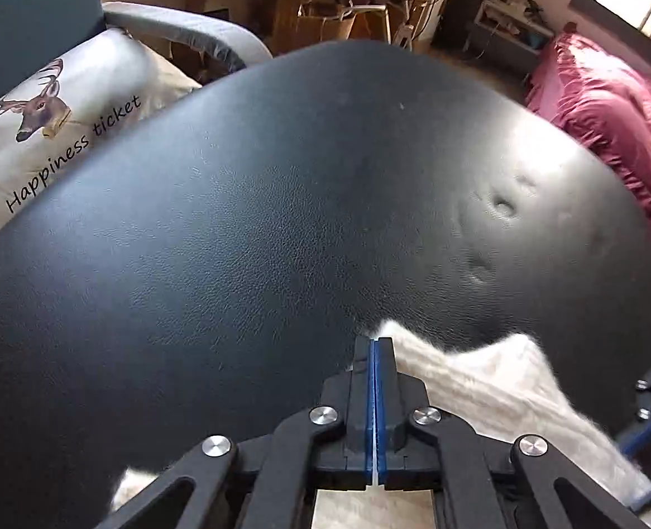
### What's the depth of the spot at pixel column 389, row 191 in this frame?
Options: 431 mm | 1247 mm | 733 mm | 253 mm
253 mm

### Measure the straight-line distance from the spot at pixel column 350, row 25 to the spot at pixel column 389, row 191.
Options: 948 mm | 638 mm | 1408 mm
948 mm

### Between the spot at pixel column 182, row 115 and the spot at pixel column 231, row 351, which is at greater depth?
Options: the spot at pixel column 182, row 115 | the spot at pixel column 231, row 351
the spot at pixel column 182, row 115

